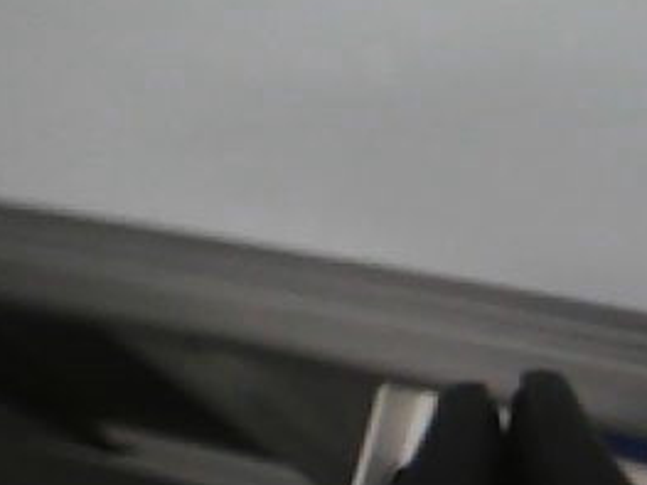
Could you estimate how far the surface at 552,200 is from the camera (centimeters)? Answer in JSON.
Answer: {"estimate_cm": 18.5}
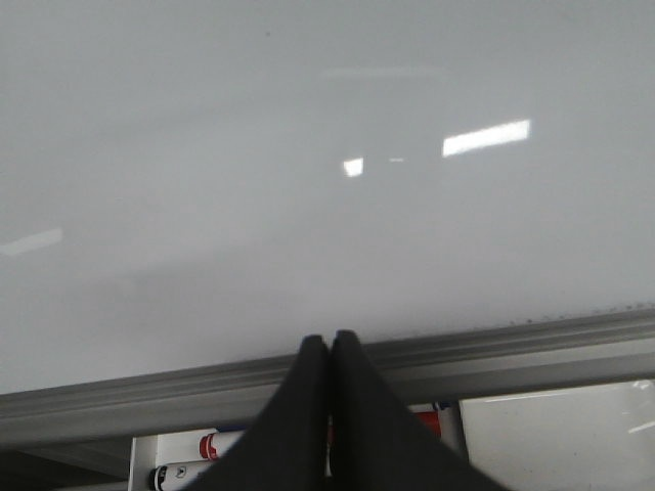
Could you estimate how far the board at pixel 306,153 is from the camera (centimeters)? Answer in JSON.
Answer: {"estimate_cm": 15.2}
